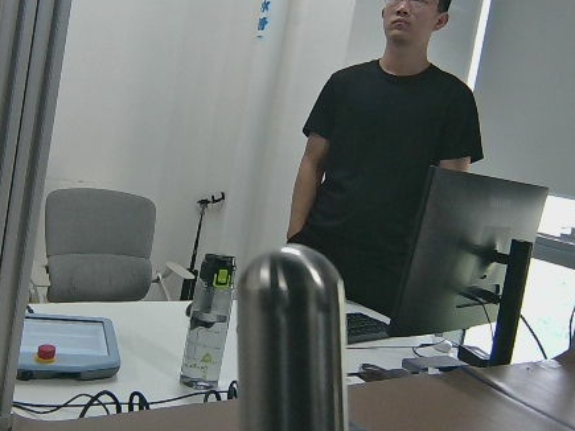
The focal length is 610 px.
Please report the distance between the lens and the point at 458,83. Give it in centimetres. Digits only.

183.3

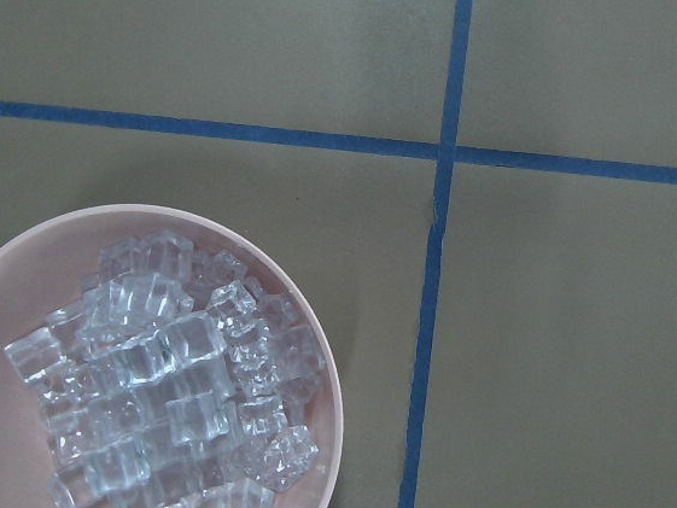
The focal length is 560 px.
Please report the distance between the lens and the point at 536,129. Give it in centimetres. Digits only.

34.3

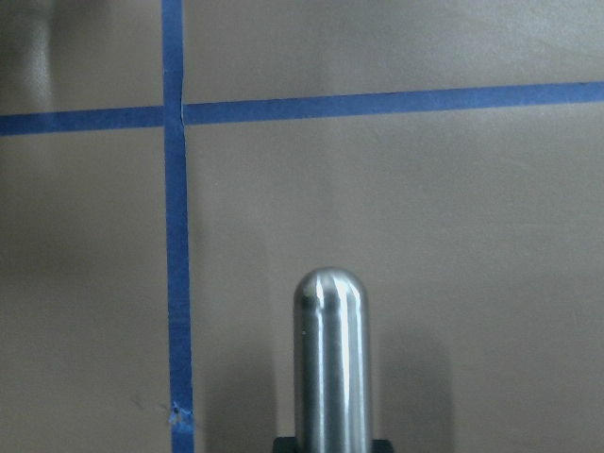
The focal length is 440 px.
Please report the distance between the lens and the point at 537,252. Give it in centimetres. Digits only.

19.2

